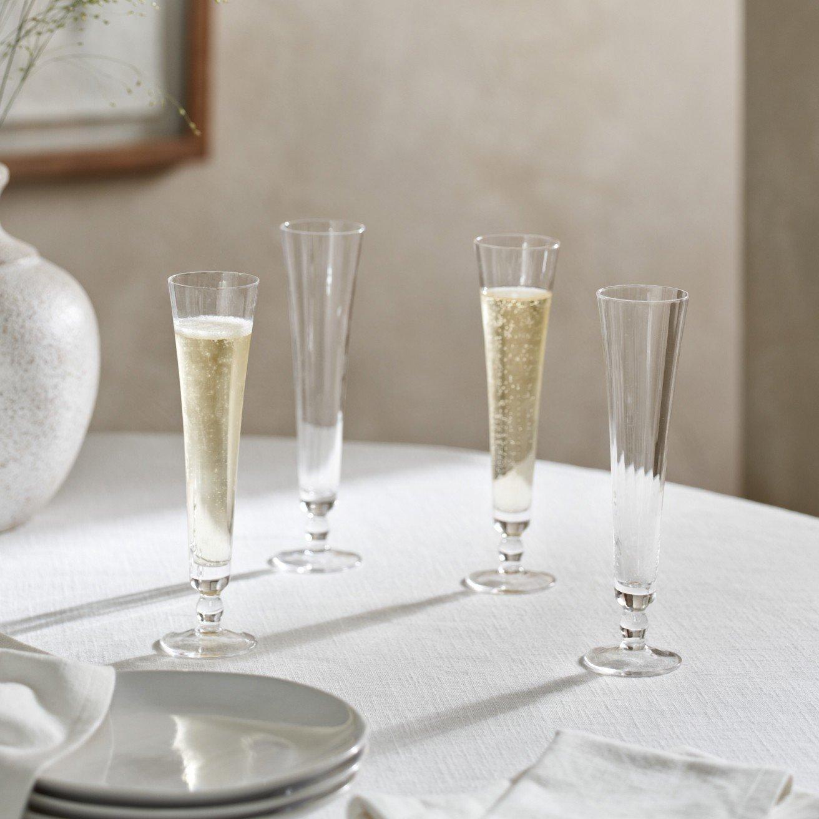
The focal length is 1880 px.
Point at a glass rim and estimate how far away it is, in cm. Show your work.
Pixel: (215, 286)
Opposite edges: (168, 279), (258, 280)
Size in the image = √((258 - 168)² + (280 - 279)²) = 90 px
True size ≈ 5.7 cm
Depth = focal length × true size / size in the image = 1880 × 5.7 / 90 = 119.1 cm
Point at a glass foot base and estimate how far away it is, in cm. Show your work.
Pixel: (206, 643)
Opposite edges: (159, 643), (255, 643)
Size in the image = 255 - 159 = 96 px
True size ≈ 6.2 cm
Depth = focal length × true size / size in the image = 1880 × 6.2 / 96 = 121.4 cm
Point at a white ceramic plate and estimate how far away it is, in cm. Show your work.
Pixel: (205, 740)
Opposite edges: (38, 779), (362, 720)
Size in the image = √((362 - 38)² + (779 - 720)²) = 329 px
True size ≈ 17.8 cm
Depth = focal length × true size / size in the image = 1880 × 17.8 / 329 = 101.7 cm
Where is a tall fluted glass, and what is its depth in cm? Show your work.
Pixel: (639, 456)
Opposite edges: (632, 675), (642, 285)
Size in the image = √((642 - 632)² + (675 - 285)²) = 390 px
True size ≈ 24.0 cm
Depth = focal length × true size / size in the image = 1880 × 24.0 / 390 = 115.7 cm
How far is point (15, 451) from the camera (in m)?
1.404
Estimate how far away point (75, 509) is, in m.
1.528
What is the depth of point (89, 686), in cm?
103.2
